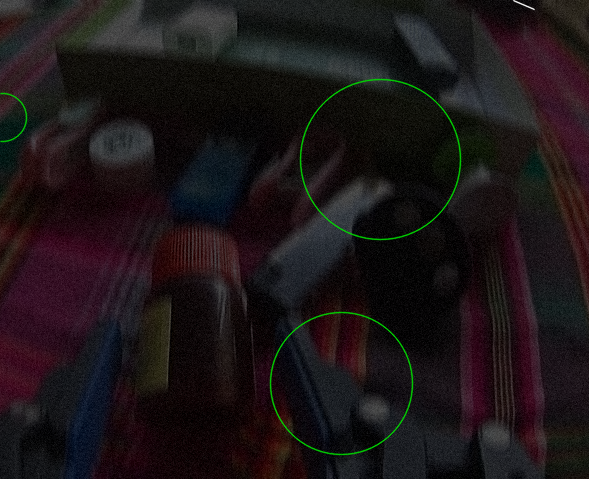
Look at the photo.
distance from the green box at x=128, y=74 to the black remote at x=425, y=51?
Best guess: 0.170 m.

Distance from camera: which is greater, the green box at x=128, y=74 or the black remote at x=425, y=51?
I'd go with the black remote.

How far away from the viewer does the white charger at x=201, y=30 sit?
Roughly 0.216 m.

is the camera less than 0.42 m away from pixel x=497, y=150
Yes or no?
yes

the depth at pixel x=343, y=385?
The depth is 0.093 m.

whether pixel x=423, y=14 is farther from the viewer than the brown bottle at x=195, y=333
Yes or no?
yes

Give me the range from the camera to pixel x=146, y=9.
Around 0.261 m.

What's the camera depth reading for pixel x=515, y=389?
Approximately 0.136 m.

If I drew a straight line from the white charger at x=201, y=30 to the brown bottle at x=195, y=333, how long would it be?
Looks like 0.183 m.

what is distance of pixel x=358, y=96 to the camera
It's about 0.175 m away.

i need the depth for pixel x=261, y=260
It's 0.154 m away.

